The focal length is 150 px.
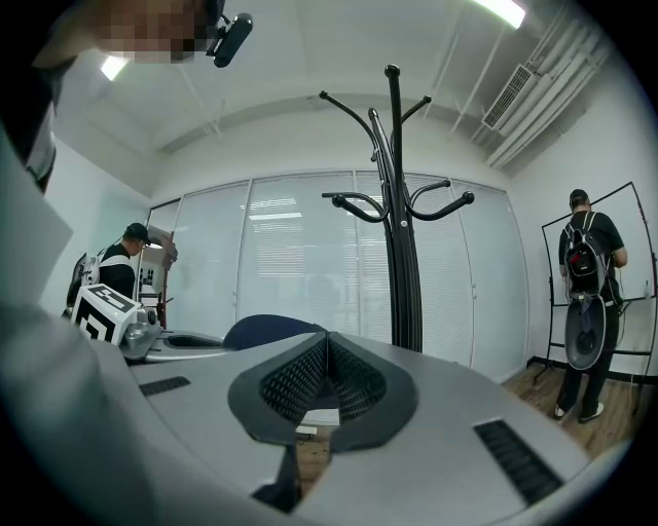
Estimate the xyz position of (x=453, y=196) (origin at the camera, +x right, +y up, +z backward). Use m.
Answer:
(1.255, 0.632, -1.261)

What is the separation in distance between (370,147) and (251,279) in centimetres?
173.7

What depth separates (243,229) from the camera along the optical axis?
4.262 feet

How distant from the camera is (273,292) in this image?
1.175 metres

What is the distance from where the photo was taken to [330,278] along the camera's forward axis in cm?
117.9

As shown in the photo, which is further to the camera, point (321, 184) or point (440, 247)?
point (321, 184)

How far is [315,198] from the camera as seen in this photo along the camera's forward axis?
1324 mm

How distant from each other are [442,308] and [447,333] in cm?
22.3

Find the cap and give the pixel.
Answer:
(269,332)

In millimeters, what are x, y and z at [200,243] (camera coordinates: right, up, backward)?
(-1303, 151, -1295)

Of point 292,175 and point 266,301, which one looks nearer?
point 266,301

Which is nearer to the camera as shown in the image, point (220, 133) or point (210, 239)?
point (210, 239)

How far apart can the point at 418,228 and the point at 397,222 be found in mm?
1187

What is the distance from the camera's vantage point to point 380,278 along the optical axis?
115.9cm

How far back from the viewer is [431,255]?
1169mm

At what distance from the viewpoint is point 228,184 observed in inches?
54.90

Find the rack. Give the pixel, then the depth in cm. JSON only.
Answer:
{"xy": [396, 207], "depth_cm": 24.9}

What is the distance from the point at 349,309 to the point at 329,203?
2.934ft

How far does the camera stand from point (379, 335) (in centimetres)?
107.9
